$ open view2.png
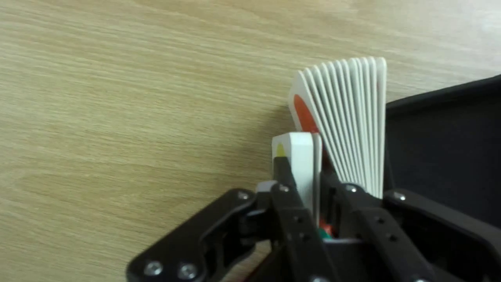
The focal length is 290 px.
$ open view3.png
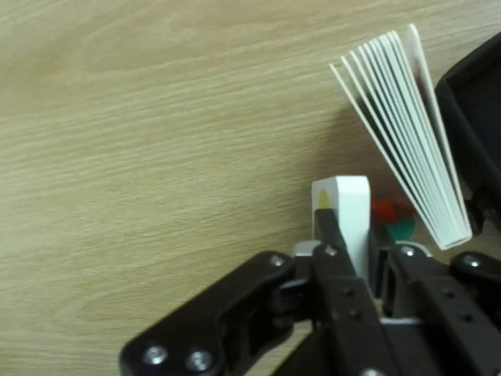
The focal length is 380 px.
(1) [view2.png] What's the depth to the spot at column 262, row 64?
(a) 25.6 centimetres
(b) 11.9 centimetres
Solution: a
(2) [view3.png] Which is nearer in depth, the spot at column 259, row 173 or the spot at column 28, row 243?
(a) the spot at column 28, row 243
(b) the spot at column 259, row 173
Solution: b
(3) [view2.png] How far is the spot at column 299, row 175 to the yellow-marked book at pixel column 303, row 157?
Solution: 1.0 centimetres
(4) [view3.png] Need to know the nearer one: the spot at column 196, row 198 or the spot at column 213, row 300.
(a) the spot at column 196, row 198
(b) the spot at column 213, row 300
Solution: b
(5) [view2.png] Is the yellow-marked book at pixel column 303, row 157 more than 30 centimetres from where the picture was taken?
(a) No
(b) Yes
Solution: a
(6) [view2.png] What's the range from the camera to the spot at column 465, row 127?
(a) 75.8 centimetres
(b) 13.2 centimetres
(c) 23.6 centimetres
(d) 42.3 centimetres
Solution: c
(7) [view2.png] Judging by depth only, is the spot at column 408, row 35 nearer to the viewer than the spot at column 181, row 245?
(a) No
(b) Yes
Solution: a
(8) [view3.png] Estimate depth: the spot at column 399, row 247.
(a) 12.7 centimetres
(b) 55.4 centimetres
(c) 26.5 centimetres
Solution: a
